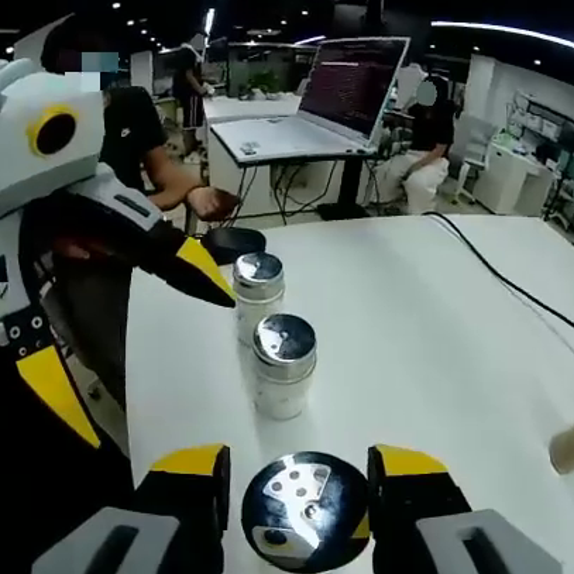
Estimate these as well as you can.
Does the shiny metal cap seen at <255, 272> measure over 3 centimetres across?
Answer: yes
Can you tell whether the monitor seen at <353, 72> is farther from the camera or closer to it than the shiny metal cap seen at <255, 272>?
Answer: farther
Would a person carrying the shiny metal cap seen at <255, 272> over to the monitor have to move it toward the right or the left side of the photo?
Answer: right
